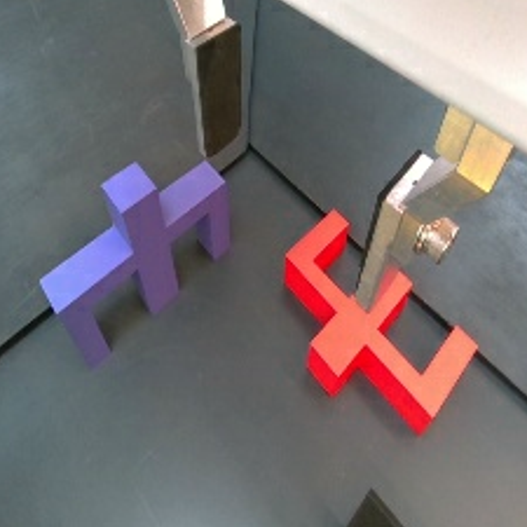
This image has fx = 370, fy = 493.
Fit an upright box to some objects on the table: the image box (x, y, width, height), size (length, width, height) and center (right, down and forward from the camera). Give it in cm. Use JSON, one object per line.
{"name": "purple plastic block", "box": [40, 162, 190, 203], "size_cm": [15.2, 3.4, 10.0], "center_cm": [-10.0, -0.7, 31.1]}
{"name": "red plastic block", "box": [286, 211, 192, 222], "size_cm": [15.4, 10.1, 3.1], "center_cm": [8.3, 4.5, 31.5]}

